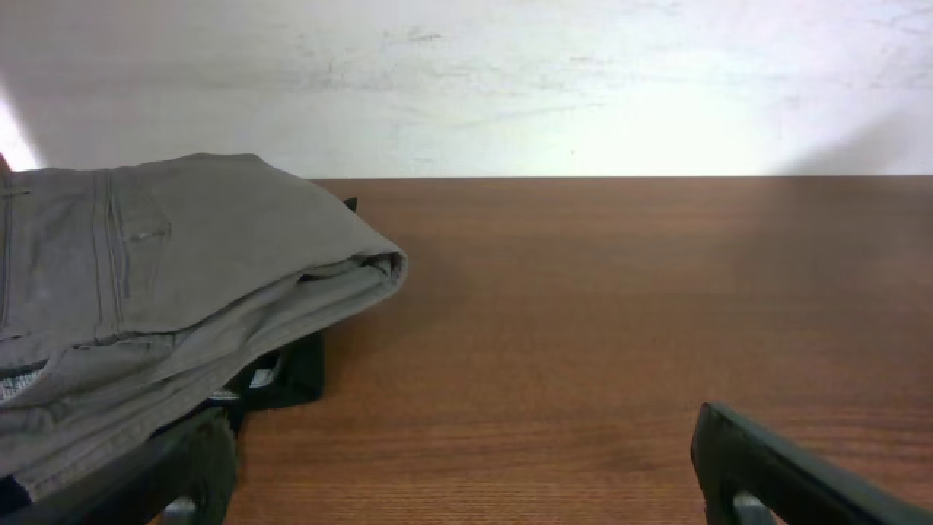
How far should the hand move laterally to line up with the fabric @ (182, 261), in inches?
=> left by 7.2 in
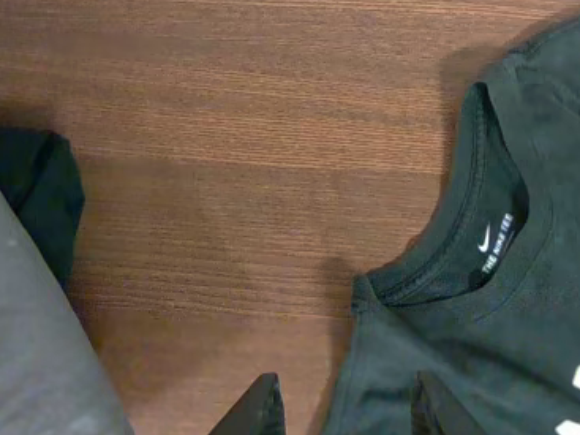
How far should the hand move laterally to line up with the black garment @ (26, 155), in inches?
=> left by 7.7 in
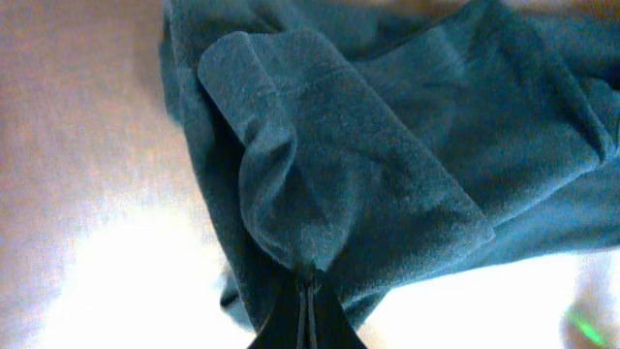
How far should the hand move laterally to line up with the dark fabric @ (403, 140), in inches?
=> right by 2.2 in
